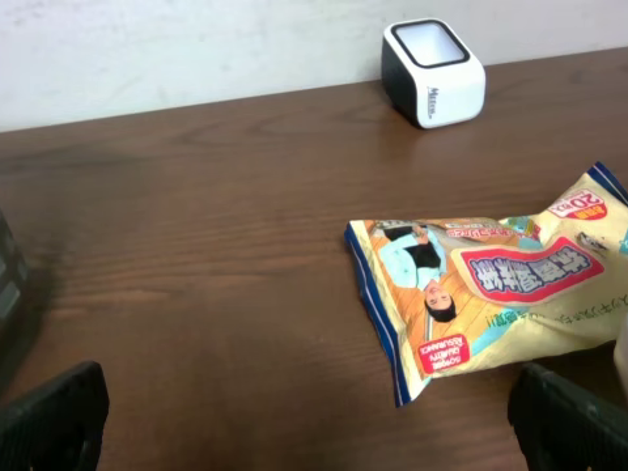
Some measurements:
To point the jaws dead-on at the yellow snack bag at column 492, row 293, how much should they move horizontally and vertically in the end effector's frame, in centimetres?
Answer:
11.7 centimeters right / 7.5 centimeters down
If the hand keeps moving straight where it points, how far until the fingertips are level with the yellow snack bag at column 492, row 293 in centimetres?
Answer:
about 14.9 centimeters
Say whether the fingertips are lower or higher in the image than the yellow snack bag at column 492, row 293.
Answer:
lower
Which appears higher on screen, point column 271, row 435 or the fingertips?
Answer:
the fingertips
